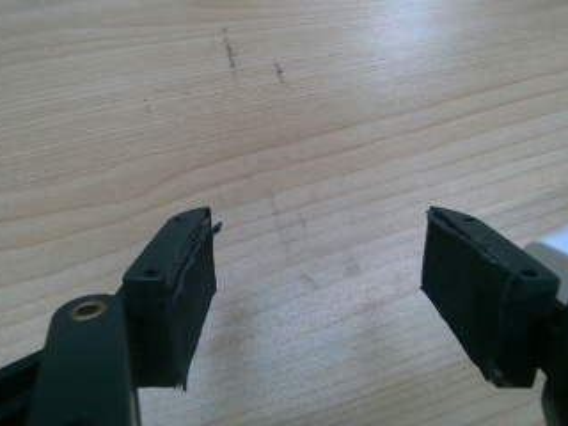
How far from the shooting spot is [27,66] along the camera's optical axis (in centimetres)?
18.9

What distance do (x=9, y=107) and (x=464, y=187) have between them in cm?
20.6

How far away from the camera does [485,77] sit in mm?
185

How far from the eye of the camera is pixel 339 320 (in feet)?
0.432

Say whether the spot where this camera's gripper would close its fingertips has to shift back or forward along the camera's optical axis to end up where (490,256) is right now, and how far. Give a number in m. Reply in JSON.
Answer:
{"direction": "back", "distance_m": 0.037}

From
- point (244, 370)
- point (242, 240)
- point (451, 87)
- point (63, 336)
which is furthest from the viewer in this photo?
point (451, 87)

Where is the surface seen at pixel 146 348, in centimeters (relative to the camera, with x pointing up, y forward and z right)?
(-2.5, 7.1, -2.5)

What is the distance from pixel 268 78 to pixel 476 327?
0.473ft

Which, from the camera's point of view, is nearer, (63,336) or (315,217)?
(63,336)

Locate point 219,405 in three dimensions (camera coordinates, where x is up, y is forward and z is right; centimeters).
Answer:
(-6.0, 11.9, -2.0)

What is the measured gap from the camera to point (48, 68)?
0.189 metres

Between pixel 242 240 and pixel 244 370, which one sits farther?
pixel 242 240

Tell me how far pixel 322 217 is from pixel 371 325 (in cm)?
4.4

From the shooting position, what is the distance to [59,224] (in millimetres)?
149

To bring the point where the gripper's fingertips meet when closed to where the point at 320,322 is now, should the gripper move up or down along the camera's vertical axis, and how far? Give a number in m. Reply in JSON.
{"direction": "down", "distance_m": 0.030}

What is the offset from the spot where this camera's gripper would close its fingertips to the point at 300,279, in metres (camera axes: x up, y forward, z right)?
(-0.016, 0.025, -0.002)

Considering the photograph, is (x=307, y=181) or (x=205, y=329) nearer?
(x=205, y=329)

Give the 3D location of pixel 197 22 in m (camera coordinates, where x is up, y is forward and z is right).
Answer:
(0.102, 0.204, -0.046)

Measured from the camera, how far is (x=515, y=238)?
146 mm

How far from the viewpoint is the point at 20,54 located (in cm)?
19.4

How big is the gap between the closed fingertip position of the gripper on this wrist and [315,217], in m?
0.037

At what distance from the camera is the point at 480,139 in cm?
16.8

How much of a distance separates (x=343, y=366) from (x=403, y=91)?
12.6 cm

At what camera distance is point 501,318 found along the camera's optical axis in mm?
72

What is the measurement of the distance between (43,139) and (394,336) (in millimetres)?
166

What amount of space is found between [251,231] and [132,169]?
0.193 feet

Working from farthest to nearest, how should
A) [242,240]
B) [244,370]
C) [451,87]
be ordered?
1. [451,87]
2. [242,240]
3. [244,370]
